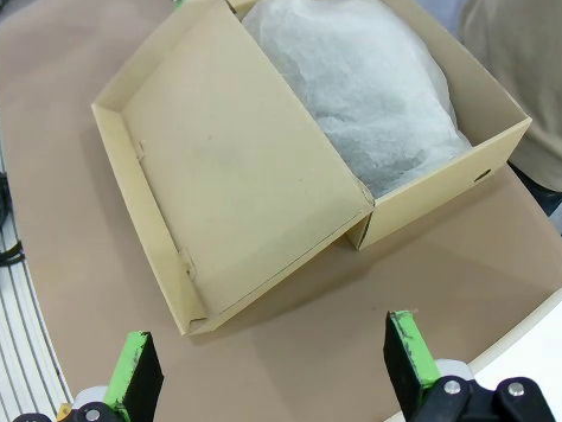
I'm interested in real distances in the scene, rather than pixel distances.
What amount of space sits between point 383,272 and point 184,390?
244 millimetres

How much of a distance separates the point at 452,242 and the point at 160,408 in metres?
0.364

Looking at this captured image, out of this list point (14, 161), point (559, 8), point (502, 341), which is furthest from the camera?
point (14, 161)

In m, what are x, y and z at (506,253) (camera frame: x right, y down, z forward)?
(0.262, 0.048, 0.449)

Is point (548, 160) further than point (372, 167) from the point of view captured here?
Yes

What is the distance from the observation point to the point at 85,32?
2.119 feet

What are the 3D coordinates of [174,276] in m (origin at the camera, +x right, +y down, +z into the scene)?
(-0.113, 0.070, 0.443)

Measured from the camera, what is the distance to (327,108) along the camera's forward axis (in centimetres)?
46.2

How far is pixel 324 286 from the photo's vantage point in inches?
17.57

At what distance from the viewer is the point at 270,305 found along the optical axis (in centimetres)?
44.0

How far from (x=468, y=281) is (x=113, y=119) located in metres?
0.489

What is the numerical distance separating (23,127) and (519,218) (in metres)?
0.705

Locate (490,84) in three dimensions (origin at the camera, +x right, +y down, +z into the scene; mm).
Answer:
(231, -140, 422)

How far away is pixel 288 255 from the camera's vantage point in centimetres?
39.0

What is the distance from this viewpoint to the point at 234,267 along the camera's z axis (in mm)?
428

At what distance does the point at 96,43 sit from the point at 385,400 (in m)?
0.668

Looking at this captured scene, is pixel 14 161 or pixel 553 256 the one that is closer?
pixel 553 256

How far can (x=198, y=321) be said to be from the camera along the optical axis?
0.425m

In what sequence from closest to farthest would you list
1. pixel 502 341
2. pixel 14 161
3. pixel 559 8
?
pixel 502 341 < pixel 559 8 < pixel 14 161

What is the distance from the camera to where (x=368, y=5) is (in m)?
0.473

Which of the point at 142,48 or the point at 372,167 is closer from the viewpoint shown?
the point at 372,167

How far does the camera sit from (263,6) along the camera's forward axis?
19.70 inches
